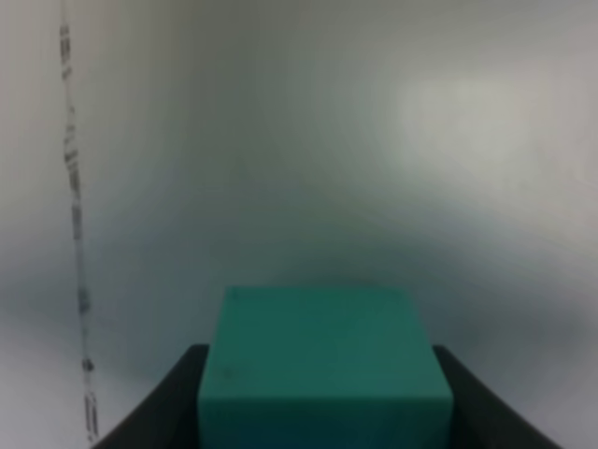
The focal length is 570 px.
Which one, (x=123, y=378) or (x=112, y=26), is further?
(x=123, y=378)

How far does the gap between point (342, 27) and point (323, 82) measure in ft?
0.042

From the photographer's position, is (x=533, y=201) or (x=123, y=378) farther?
(x=123, y=378)

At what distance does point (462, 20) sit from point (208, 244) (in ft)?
0.268

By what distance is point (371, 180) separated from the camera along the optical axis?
0.458 feet

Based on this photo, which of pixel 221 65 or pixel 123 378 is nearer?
pixel 221 65

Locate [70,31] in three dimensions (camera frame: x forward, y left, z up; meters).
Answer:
(0.136, 0.054, 0.045)

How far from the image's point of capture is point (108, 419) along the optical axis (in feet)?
0.567

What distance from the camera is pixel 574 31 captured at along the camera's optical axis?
0.125 metres

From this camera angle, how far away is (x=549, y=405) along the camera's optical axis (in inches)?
6.04

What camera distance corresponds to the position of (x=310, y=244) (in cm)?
14.7

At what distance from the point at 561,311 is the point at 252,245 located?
0.080 meters

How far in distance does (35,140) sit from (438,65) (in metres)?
0.101

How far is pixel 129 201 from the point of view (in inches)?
5.85

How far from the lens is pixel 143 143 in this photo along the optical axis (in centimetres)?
14.3

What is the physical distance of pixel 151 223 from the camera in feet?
0.492

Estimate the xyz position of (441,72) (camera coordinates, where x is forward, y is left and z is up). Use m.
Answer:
(0.130, -0.033, 0.034)
